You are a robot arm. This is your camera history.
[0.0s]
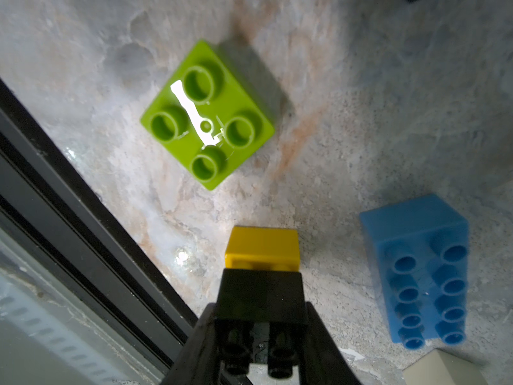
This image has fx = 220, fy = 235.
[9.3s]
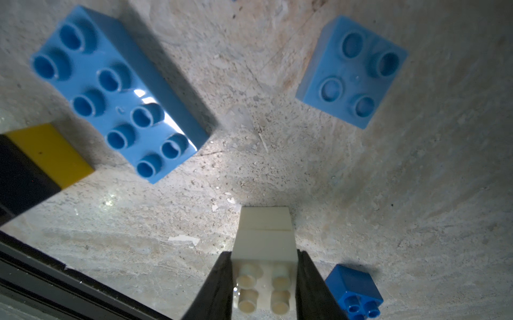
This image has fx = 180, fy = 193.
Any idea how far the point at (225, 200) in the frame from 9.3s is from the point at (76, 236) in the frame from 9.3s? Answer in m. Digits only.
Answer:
0.110
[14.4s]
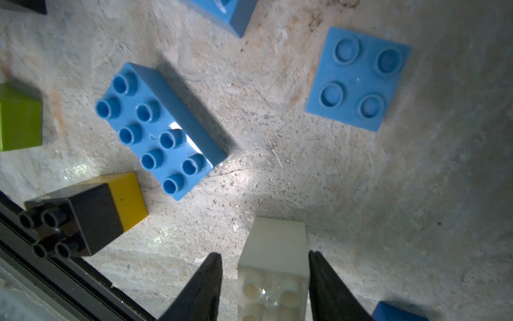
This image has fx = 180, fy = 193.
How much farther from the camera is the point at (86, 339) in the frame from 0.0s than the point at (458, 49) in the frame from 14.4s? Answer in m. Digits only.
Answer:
0.080
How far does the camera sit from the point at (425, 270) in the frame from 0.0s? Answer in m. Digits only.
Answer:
0.086
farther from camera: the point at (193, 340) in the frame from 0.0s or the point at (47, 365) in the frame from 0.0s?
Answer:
point at (47, 365) in the frame from 0.0s
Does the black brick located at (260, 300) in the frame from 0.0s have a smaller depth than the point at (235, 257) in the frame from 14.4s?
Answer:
yes
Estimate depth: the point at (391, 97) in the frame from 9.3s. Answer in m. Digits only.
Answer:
0.096
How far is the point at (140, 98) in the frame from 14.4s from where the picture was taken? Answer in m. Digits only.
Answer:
0.090
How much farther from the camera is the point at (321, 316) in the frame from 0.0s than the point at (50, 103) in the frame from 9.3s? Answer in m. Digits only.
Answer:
0.044
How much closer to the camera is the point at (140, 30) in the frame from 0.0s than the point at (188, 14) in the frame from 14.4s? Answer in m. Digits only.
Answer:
0.021
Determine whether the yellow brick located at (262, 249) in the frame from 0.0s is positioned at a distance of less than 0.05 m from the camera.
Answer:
no
